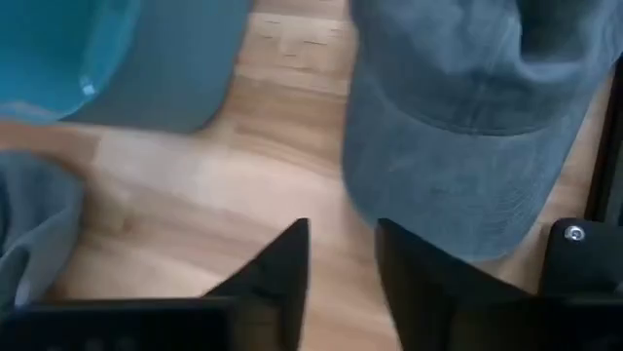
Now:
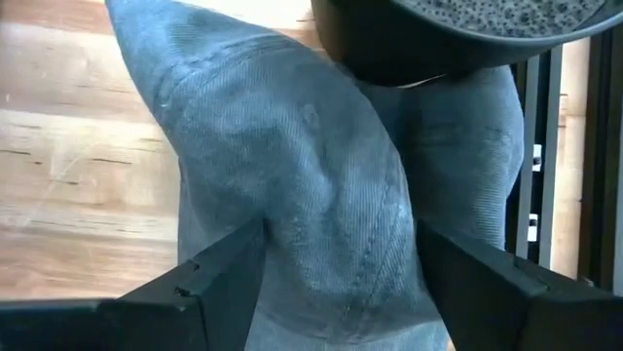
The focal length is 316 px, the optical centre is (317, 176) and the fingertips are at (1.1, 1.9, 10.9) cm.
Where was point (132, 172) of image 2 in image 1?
[325, 49]
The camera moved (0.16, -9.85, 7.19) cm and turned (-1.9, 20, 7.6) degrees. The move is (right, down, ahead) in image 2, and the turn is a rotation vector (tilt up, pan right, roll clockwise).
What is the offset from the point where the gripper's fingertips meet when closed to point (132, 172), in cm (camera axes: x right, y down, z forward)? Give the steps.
In image 1: (325, 49)
Lens distortion: small
Corrected for the turn = (325, 49) rotated by (1.9, -20, -7.6) degrees = (191, 36)
Shift in y = 36 − 172 = -136 px
Pixels from centre = 36 − 176 = -140 px
Depth = (focal length × move down − pixels from centre × move ahead) ÷ shift = (316 × (-9.85) − (-140) × 7.19) ÷ (-136) = (-3112.6 − (-1006.6)) ÷ (-136) = -2106 ÷ (-136) = 15.5 cm
Right of the camera = (x − centre x) × depth ÷ focal length = (132 − 317) × 15.5 ÷ 316 = -9.1 cm
Down from the camera = (y − centre y) × depth ÷ focal length = (172 − 176) × 15.5 ÷ 316 = -0.2 cm
From the fingertips = (right, down, depth) − fingertips = (-9.1, -0.2, 15.5) − (1.1, 1.9, 10.9) = (-10.2, -2.1, 4.6) cm
If I closed now, would that point be between the fingertips? no
